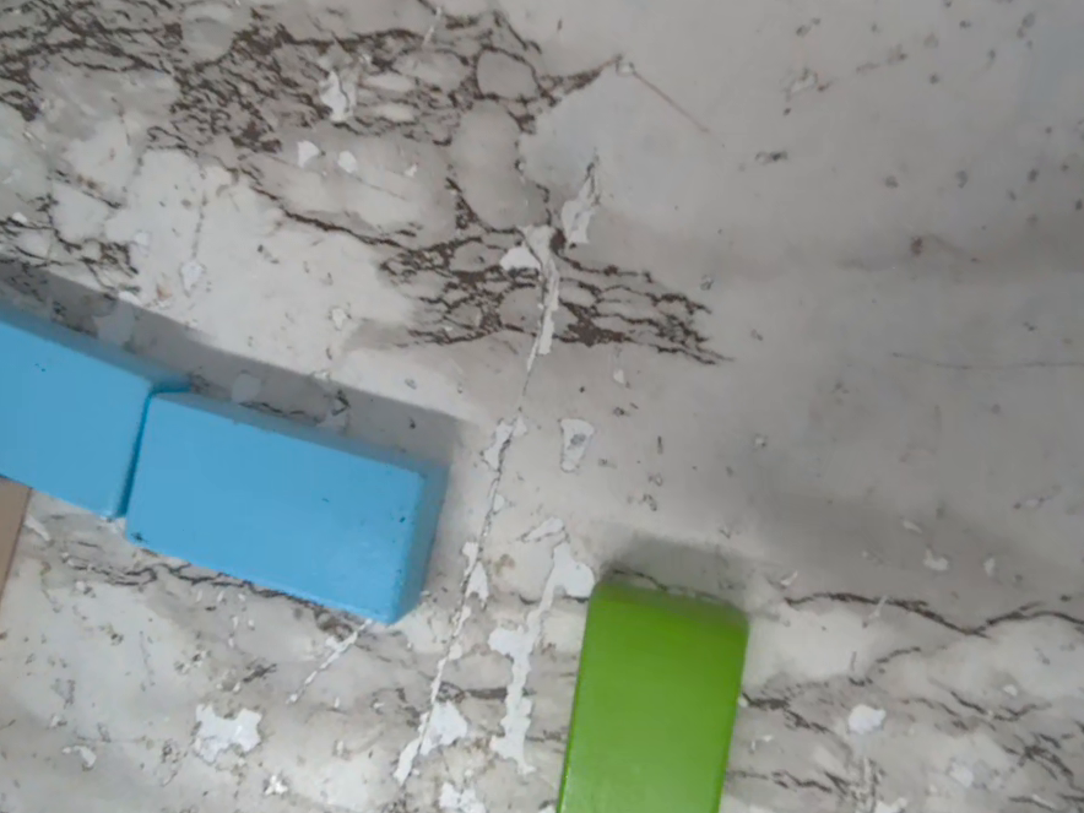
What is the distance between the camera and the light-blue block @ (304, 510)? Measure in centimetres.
15.9 cm
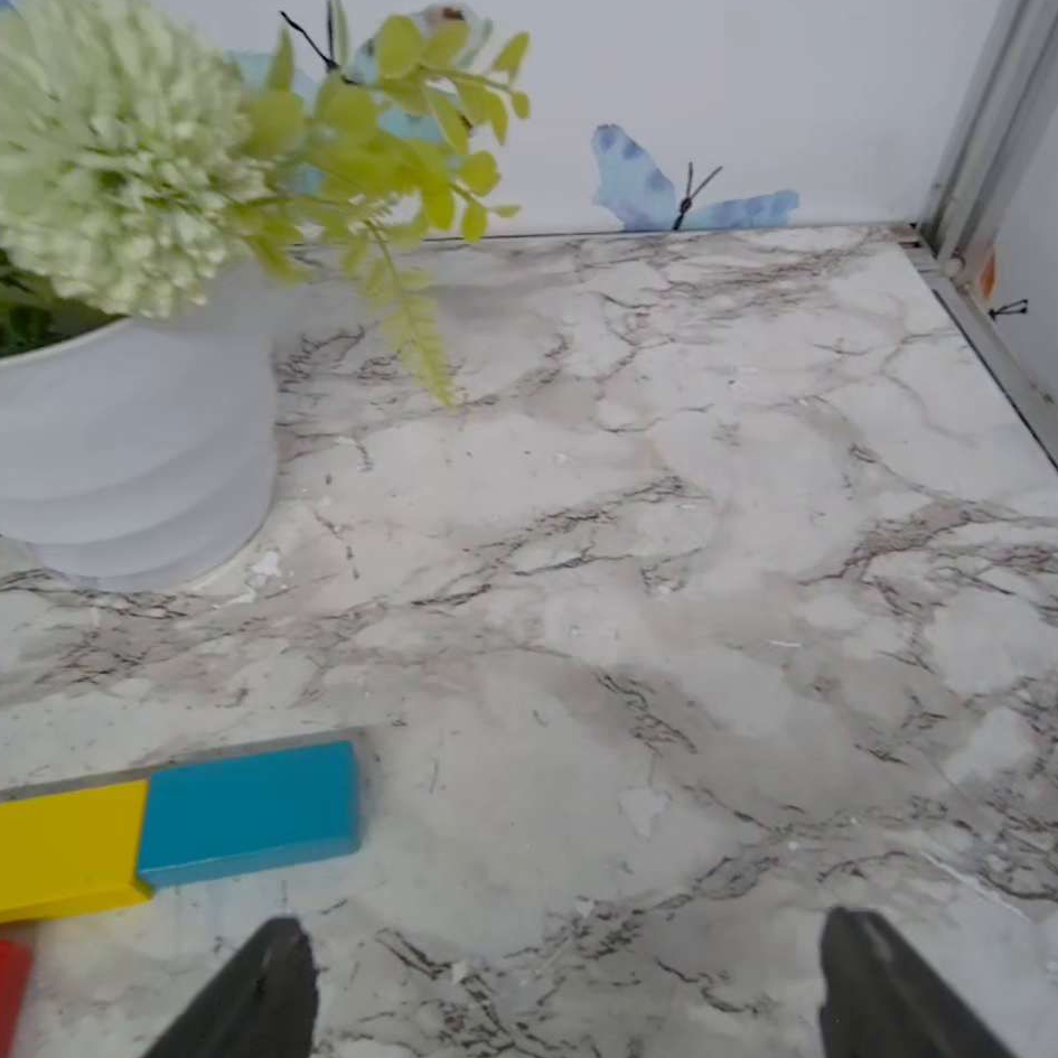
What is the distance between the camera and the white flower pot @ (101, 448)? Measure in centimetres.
21.5 cm
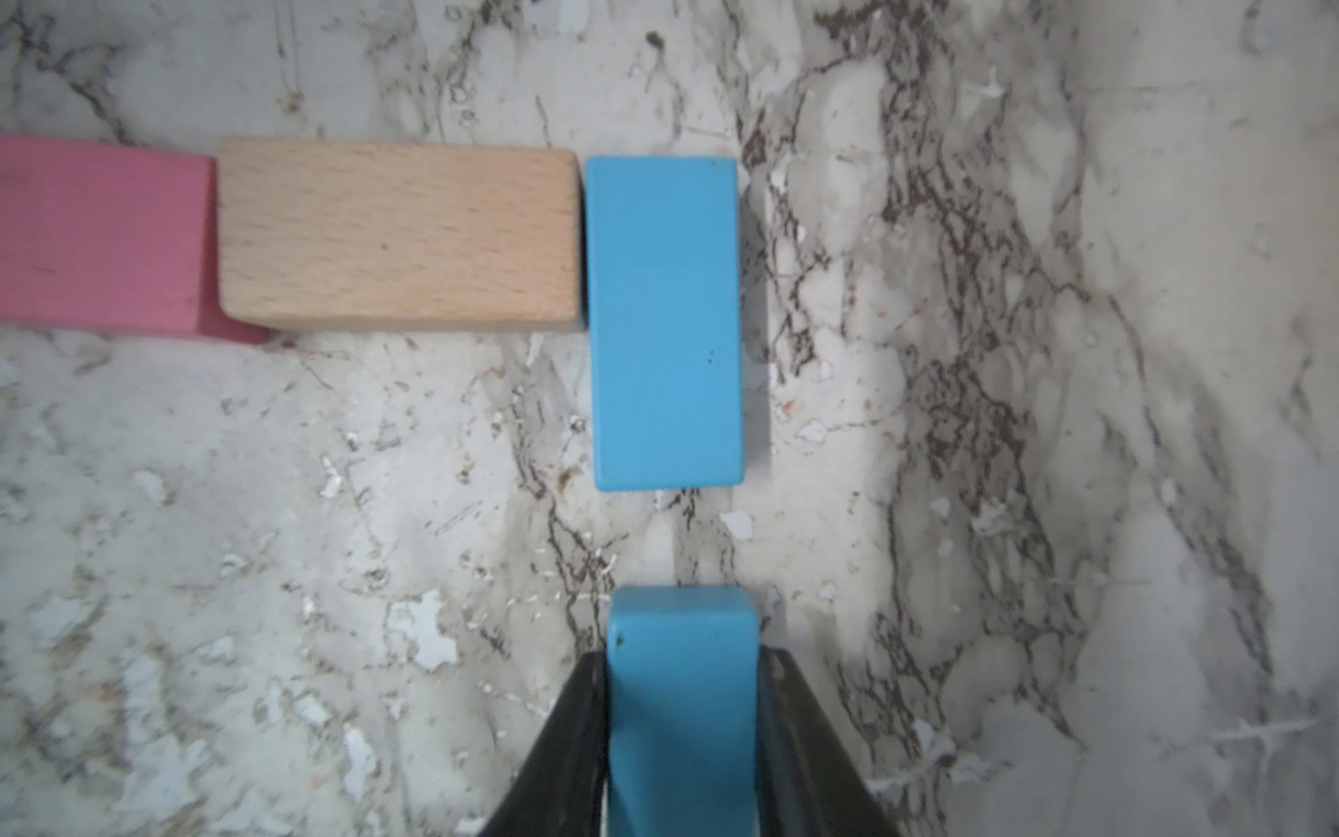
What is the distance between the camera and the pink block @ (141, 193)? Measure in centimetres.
7.8 cm
